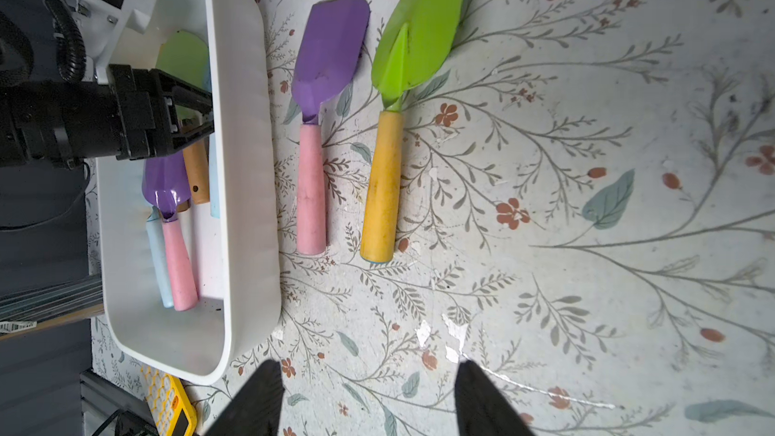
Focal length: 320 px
gripper pushed 40 centimetres where it points... still short of the white storage box @ (246, 165)? (yes/no) Answer: No.
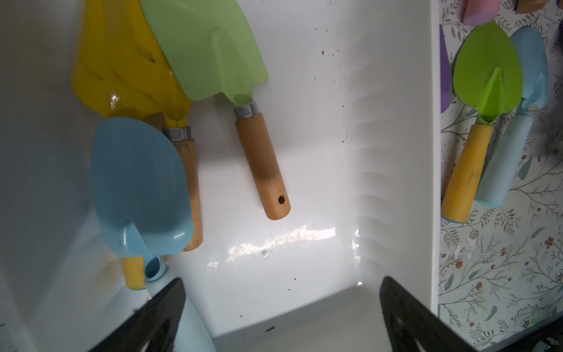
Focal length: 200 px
gripper pushed 3 centimetres where it points... still short of the green shovel @ (259, 158)? (yes/no) Answer: Yes.
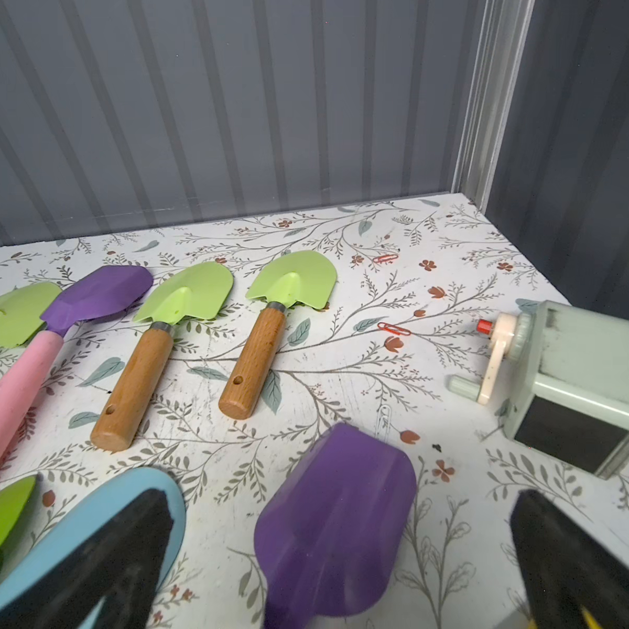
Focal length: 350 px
gripper pushed 6.8 centimetres where it points... still short of the pink-handled shovel? (yes/no) Answer: No.
